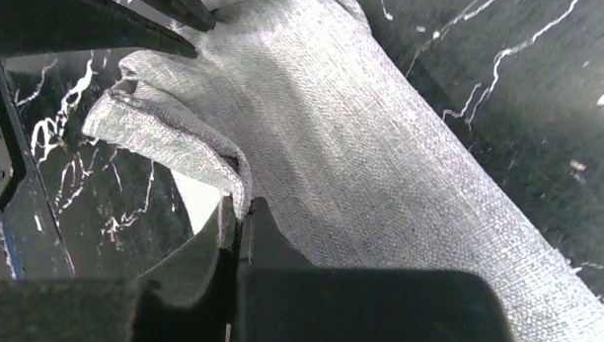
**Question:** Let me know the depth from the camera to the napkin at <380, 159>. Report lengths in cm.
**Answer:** 13.3 centimeters

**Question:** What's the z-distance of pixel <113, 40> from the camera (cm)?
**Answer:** 11.0 centimeters

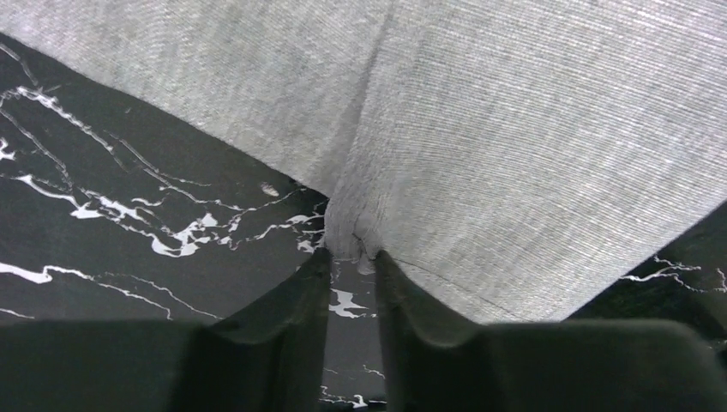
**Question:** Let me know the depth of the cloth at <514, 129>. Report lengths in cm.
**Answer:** 11.4 centimeters

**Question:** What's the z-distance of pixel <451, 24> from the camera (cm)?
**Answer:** 9.6 centimeters

